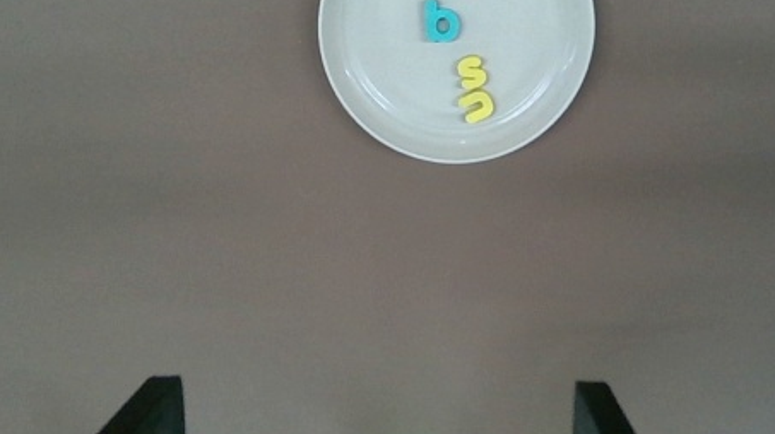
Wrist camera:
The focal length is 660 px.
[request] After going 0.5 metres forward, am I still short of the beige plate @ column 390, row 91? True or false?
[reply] False
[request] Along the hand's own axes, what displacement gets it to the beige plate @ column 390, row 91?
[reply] Left: 0.015 metres, then up: 0.068 metres, then forward: 0.360 metres
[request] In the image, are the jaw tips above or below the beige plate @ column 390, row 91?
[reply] Below
